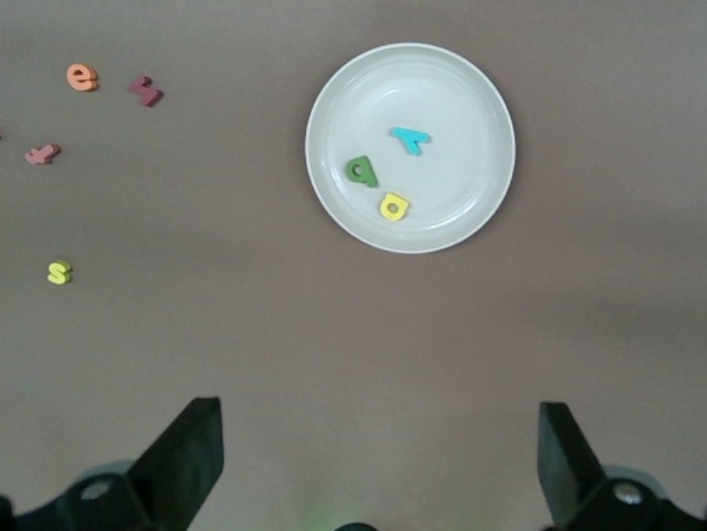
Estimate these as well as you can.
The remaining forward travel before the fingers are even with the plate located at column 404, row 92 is 36.8 cm.
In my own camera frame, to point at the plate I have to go up.
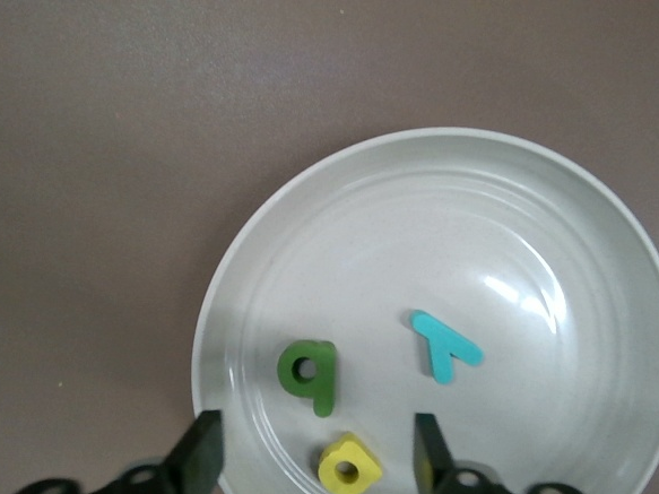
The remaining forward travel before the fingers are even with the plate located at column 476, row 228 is 3.2 cm.
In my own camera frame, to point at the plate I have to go up.
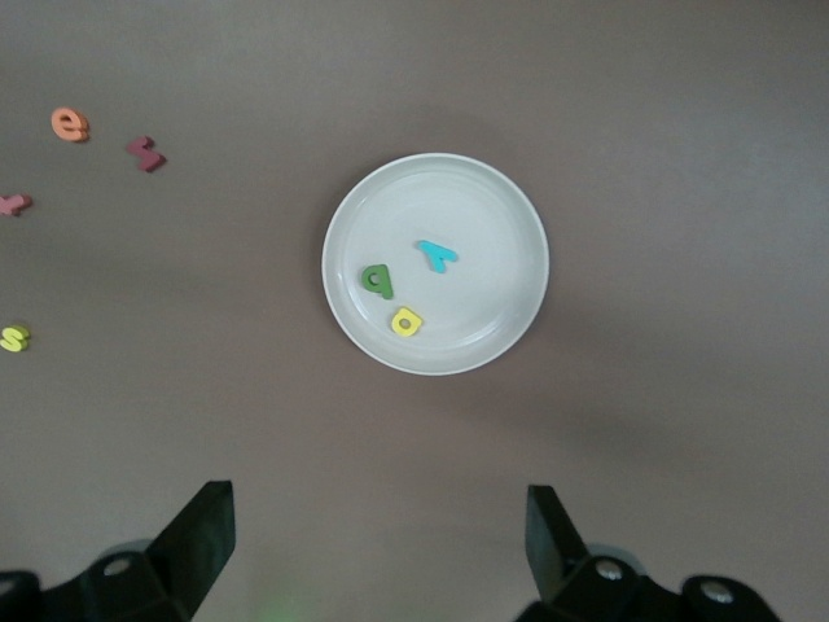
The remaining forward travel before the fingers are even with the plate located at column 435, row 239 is 30.0 cm.
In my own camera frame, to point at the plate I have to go up.
